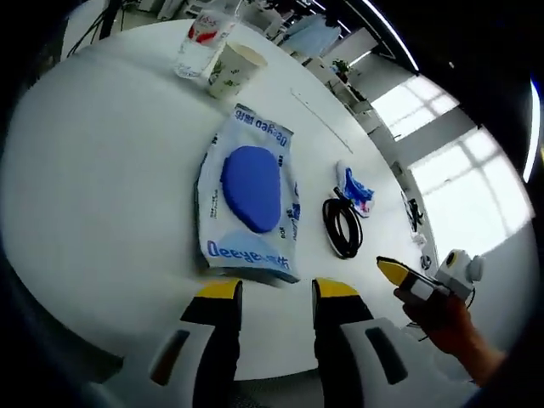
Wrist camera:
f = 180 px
> I want the one farther from the camera, the spot at pixel (329, 58) or the spot at pixel (195, 75).
spot at pixel (329, 58)
> When you look at this picture and think about how far things are from the camera, which would you say is nearer, the spot at pixel (273, 128) or the spot at pixel (196, 168)?
spot at pixel (196, 168)
> What depth does the camera see the spot at pixel (295, 149) at, in inches?
12.0
> i need the depth for the spot at pixel (374, 64)
Use inches.
154.8
> Find the depth of the spot at pixel (295, 252). Use inches.
8.3
